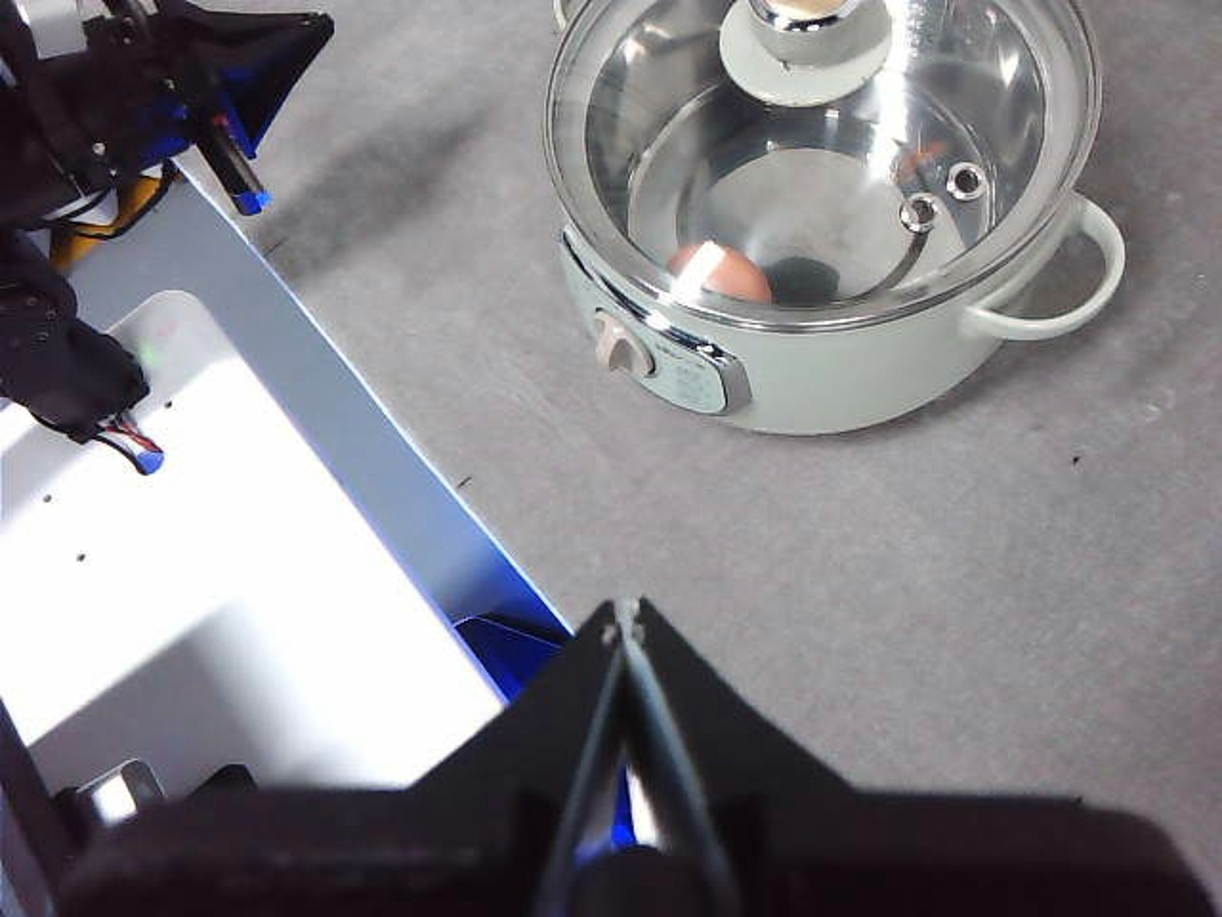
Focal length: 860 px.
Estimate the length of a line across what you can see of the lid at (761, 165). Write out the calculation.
Physical span ≈ 22.4 cm
Edge pixels: (550, 165), (1081, 165)
Span in pixels = 1081 − 550 = 531 px
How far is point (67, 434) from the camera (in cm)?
52.5
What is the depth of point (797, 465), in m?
0.47
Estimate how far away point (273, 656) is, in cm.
47.0
